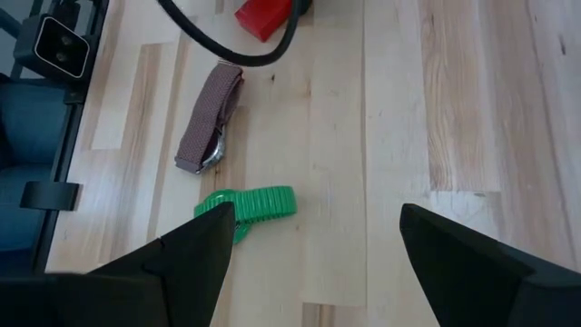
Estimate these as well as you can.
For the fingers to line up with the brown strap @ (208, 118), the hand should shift 3.0 inches left.
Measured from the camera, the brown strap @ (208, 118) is 9.2 inches away.
